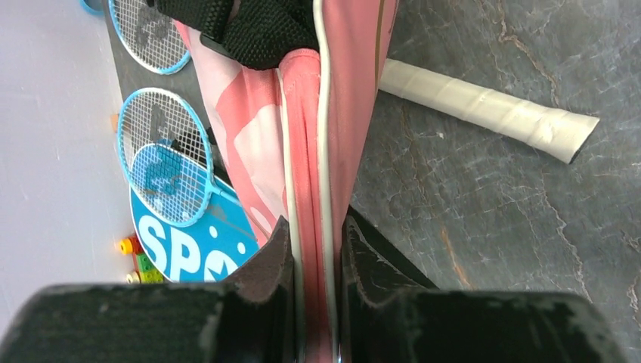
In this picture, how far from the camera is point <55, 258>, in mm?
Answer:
520 mm
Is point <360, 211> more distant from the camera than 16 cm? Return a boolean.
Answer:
true
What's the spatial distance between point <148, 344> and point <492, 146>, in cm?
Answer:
26.3 cm
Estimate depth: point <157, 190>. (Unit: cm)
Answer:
50.8 cm
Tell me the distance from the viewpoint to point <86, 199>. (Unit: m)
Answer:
0.553 m
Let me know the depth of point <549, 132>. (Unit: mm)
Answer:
200 mm
